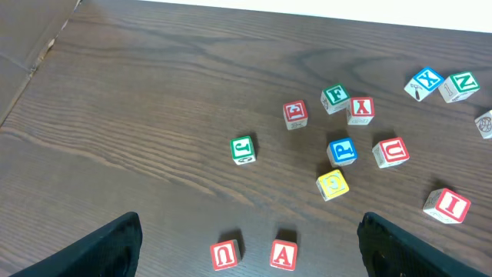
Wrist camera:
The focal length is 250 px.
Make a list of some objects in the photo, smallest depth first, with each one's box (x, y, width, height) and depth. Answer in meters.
- white letter block: [423, 189, 47, 35]; 0.293 m
- red letter block: [270, 239, 28, 32]; 0.303 m
- red letter block: [210, 240, 30, 31]; 0.313 m
- yellow letter block: [316, 169, 33, 33]; 0.321 m
- white letter block: [373, 138, 37, 31]; 0.324 m
- white letter block: [439, 72, 41, 31]; 0.339 m
- white letter block: [404, 67, 40, 35]; 0.348 m
- white letter block: [347, 98, 28, 27]; 0.348 m
- green letter block: [231, 136, 25, 29]; 0.357 m

